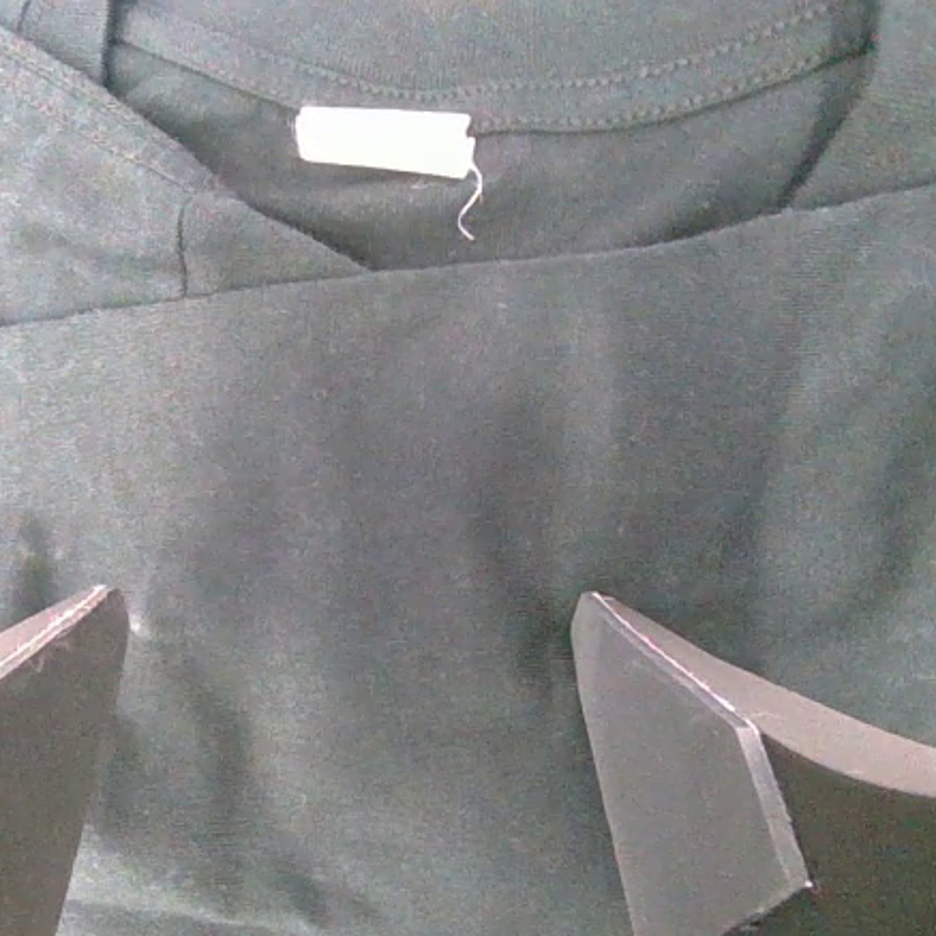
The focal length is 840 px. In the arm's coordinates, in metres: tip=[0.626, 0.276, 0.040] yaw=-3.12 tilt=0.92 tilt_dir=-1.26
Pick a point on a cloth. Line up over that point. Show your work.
Cloth: at (420, 429)
Where the gripper would land: (343, 614)
Error right in the image ≈ 0.014 m
Error up in the image ≈ 0.033 m
Image right, in the arm's axes = (cos(yaw), sin(yaw)) = (cos(-3.12), sin(-3.12)) = (-1.000, -0.022)
Image up, in the arm's axes = (-sin(yaw), cos(yaw)) = (0.022, -1.000)
Move = error right × image right + error up × image up = 0.014 × (-1.000, -0.022) + 0.033 × (0.022, -1.000) = (-0.013, -0.033) m
Goal = tip + move = (0.626, 0.276) + (-0.013, -0.033) = (0.613, 0.243) m
Distance to move = √((-0.013)² + (-0.033)²) = 0.035 m
Already lined up (within 0.02 m)? 0.035 ≥ 0.02, so no
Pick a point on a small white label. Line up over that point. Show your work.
Small white label: at (384, 140)
Where the gripper would land: (343, 614)
Error right in the image ≈ 0.005 m
Error up in the image ≈ 0.087 m
Image right, in the arm's axes = (cos(yaw), sin(yaw)) = (cos(-3.12), sin(-3.12)) = (-1.000, -0.022)
Image up, in the arm's axes = (-sin(yaw), cos(yaw)) = (0.022, -1.000)
Move = error right × image right + error up × image up = 0.005 × (-1.000, -0.022) + 0.087 × (0.022, -1.000) = (-0.003, -0.087) m
Goal = tip + move = (0.626, 0.276) + (-0.003, -0.087) = (0.623, 0.189) m
Distance to move = √((-0.003)² + (-0.087)²) = 0.087 m
Already lined up (within 0.02 m)? 0.087 ≥ 0.02, so no
